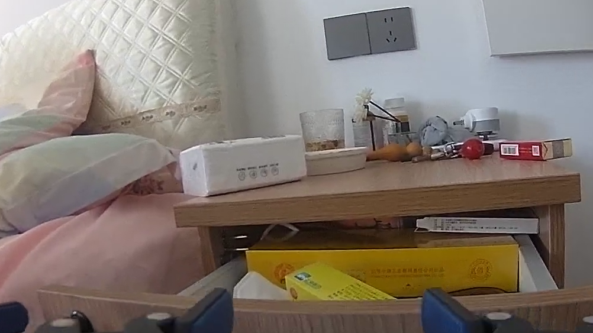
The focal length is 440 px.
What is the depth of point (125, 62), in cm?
79.2
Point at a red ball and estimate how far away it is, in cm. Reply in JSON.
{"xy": [474, 148], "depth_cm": 57.6}
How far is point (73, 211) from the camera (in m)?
0.51
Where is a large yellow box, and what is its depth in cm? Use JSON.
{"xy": [378, 260], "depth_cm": 41.7}
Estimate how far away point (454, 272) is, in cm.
40.3
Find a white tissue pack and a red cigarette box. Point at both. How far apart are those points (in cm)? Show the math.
White tissue pack: at (242, 168), depth ≈ 49.8 cm
Red cigarette box: at (535, 151), depth ≈ 46.7 cm
Gap in the image plane ≈ 33.8 cm
Depth gap = 49.8 - 46.7 = 3.1 cm
Total distance = √(gap in the image plane² + depth gap²) = √(33.8² + 3.1²) = 33.9 cm
